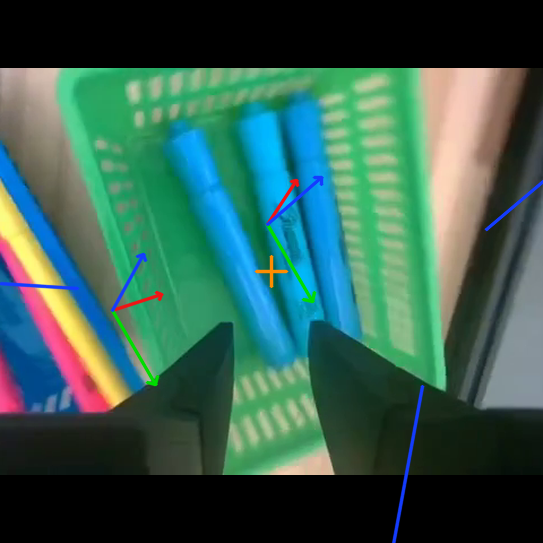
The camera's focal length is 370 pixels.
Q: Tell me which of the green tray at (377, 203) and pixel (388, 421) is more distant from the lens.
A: The green tray at (377, 203).
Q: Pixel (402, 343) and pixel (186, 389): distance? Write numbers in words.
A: Five inches.
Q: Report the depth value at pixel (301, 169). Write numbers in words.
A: Six inches.
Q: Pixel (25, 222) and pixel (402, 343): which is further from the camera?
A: Pixel (402, 343).
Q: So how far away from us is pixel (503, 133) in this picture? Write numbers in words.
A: Eight inches.
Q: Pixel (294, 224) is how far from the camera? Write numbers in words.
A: Six inches.
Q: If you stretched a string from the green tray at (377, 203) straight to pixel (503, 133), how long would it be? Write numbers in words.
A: Four inches.
